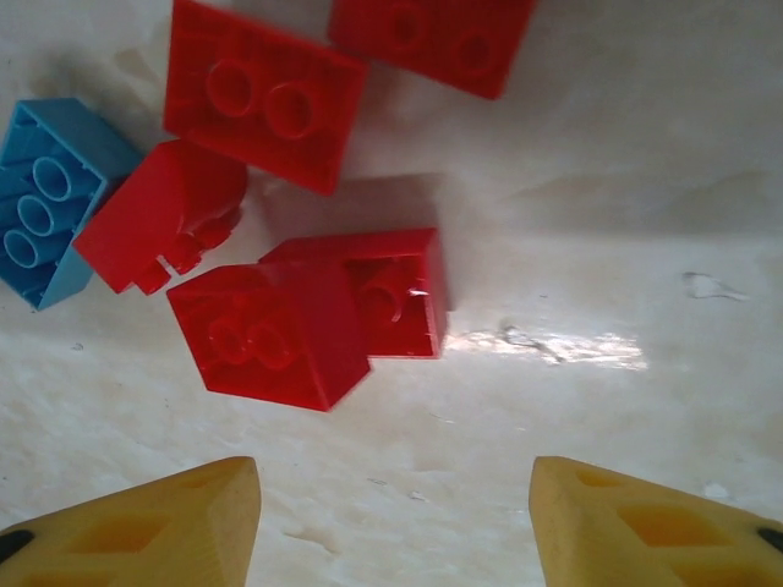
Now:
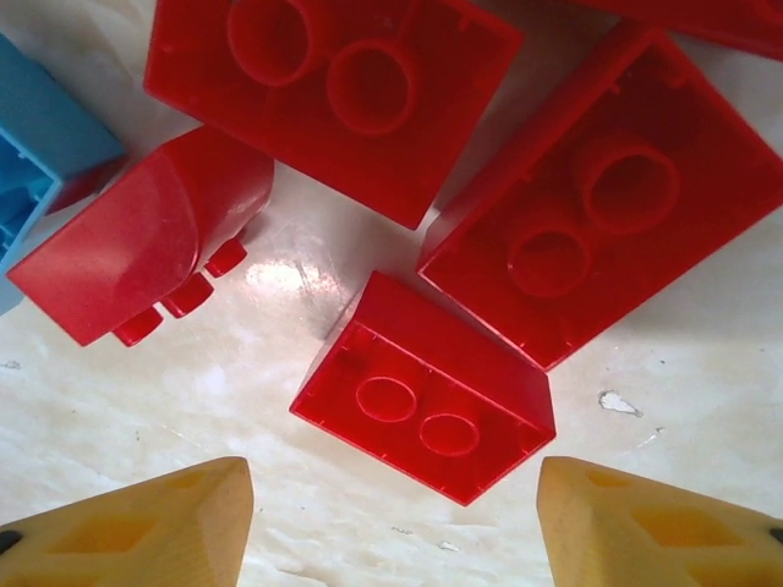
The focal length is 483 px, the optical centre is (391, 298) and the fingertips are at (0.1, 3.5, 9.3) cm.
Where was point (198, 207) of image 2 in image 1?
[184, 186]
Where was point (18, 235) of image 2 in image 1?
[81, 222]
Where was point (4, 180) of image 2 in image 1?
[73, 185]
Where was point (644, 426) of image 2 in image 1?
[547, 357]
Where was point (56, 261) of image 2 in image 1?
[99, 228]
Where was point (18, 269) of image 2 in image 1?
[78, 238]
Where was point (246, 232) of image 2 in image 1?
[231, 221]
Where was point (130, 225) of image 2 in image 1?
[142, 200]
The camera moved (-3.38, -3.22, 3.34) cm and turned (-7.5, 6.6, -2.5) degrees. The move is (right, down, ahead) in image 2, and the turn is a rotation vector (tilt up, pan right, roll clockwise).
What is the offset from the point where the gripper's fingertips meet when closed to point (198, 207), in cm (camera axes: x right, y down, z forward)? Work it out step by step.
Same point in image 1: (184, 186)
Lens distortion: small
Corrected for the turn = (184, 186) rotated by (7.5, -6.6, 2.5) degrees = (111, 96)
Disparity in y = 96 - 207 = -111 px
Pixels from centre = 96 - 298 = -202 px
Depth = (focal length · move down - pixels from centre · move ahead) / disparity = (483 · (-3.22) - (-202) · 3.34) / (-111) = (-1555.26 - (-674.68)) / (-111) = -880.58 / (-111) = 7.9 cm
Right of the camera = (x - centre x) · depth / focal length = (198 - 391) · 7.9 / 483 = -3.2 cm
Down from the camera = (y - centre y) · depth / focal length = (207 - 298) · 7.9 / 483 = -1.5 cm
From the fingertips = (right, down, depth) - fingertips = (-3.2, -1.5, 7.9) - (0.1, 3.5, 9.3) = (-3.3, -5.0, -1.4) cm
Would closing now pinch that exact spot? no
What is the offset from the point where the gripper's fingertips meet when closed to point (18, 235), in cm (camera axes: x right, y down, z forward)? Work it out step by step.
Same point in image 1: (81, 222)
Lens distortion: small
Corrected for the turn = (81, 222) rotated by (7.5, -6.6, 2.5) degrees = (-11, 129)
Disparity in y = 129 - 235 = -106 px
Pixels from centre = 129 - 298 = -169 px
Depth = (focal length · move down - pixels from centre · move ahead) / disparity = (483 · (-3.22) - (-169) · 3.34) / (-106) = (-1555.26 - (-564.46)) / (-106) = -990.8 / (-106) = 9.3 cm
Right of the camera ≈ -7.3 cm
Down from the camera ≈ -1.3 cm
From the fingertips = (right, down, depth) - fingertips = (-7.3, -1.3, 9.3) - (0.1, 3.5, 9.3) = (-7.4, -4.8, 0.0) cm
Would closing now pinch that exact spot? no
